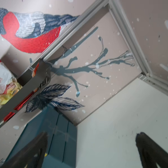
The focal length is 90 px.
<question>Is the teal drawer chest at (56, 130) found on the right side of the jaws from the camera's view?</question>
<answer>no</answer>
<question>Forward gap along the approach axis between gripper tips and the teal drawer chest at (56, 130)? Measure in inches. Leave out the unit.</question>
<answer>9.6</answer>
